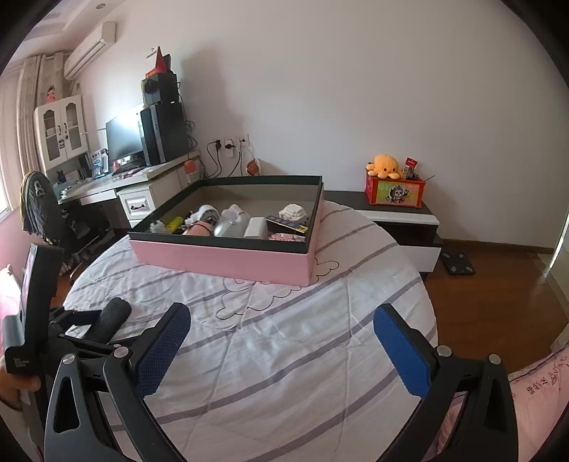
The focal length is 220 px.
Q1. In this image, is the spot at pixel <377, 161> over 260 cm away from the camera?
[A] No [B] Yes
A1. [A]

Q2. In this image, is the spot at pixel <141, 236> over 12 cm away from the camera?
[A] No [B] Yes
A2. [B]

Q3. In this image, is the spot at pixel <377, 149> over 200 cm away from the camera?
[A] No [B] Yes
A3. [A]

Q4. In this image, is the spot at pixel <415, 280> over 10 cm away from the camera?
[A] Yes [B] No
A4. [A]

